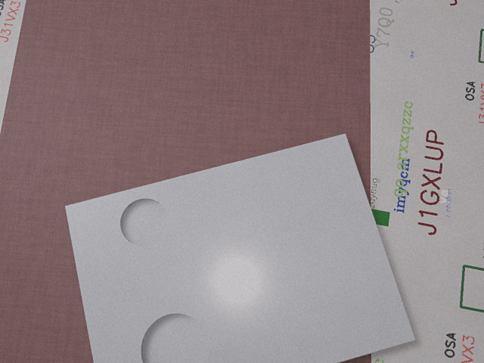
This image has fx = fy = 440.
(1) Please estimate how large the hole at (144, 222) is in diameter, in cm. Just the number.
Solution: 3.5
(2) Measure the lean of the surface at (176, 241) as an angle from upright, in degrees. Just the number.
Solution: 90
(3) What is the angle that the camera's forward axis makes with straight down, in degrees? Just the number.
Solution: 13
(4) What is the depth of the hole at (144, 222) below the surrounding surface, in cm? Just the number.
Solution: 0.5
